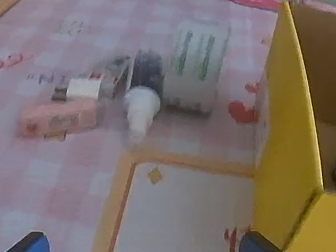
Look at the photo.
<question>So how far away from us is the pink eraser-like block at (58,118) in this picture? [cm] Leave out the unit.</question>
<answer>35.7</answer>
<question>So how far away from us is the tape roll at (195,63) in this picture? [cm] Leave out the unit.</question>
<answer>34.7</answer>
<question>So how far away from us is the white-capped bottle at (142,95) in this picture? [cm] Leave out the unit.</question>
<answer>36.6</answer>
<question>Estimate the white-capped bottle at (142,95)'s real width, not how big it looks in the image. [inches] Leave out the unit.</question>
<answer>1.2</answer>
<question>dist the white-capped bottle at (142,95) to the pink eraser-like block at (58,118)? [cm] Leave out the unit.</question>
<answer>7.5</answer>
